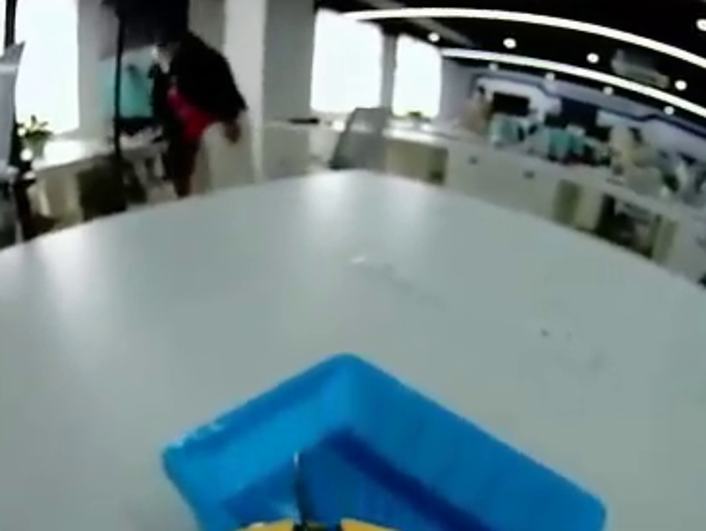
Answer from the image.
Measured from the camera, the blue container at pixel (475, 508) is 0.179 m away.
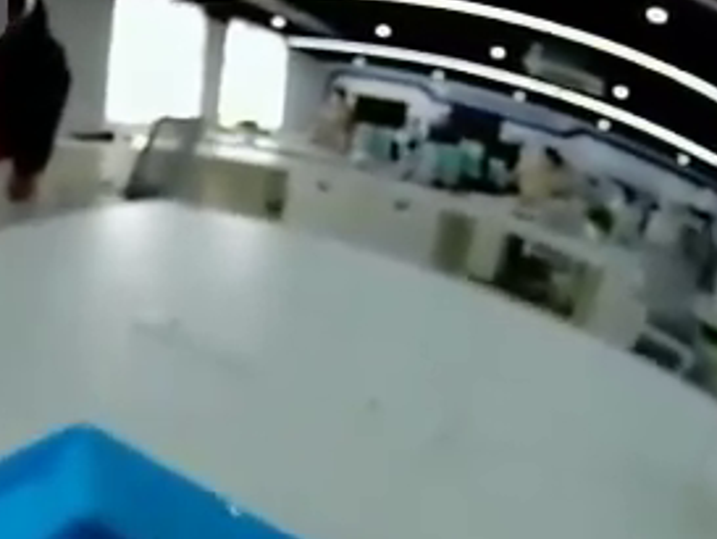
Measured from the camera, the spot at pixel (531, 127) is 4.722 m away.
